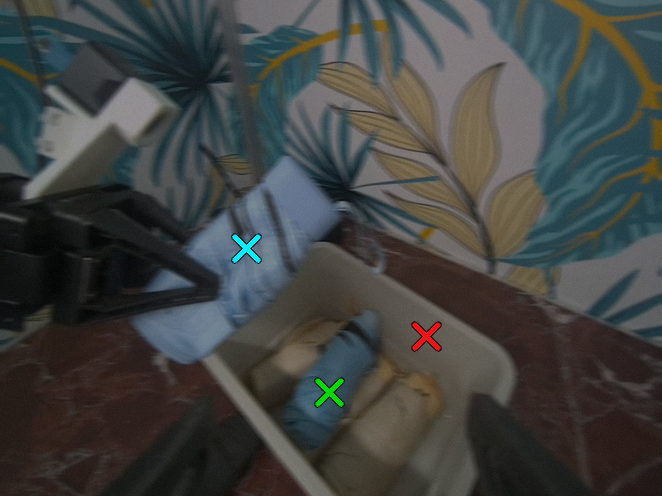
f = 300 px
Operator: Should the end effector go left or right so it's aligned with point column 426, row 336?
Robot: right
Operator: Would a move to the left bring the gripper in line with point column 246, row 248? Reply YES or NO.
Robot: YES
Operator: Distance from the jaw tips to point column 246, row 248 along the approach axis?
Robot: 4 inches
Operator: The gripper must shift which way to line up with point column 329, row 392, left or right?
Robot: left
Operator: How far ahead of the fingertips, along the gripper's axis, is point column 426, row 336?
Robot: 9 inches
